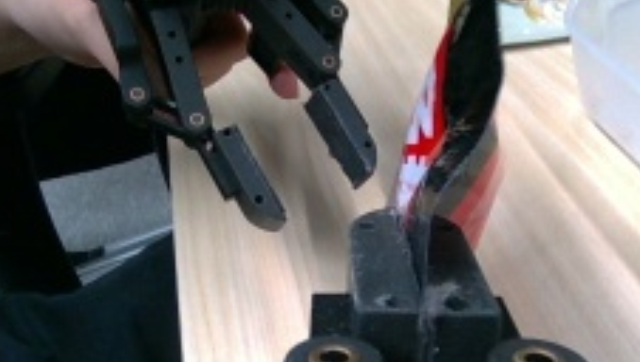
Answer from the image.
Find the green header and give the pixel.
Green header not visible.
which of the packet at 460,108 and the spot at pixel 601,148 does the camera see from farther away
The spot at pixel 601,148.
What depth does the camera see the spot at pixel 145,46 at? Roughly is fine. Don't use digits.
Twenty-four centimetres.
the spot at pixel 451,278 or the spot at pixel 536,52 nearer to camera
The spot at pixel 451,278.
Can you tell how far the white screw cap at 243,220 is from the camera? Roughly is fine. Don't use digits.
White screw cap not found.
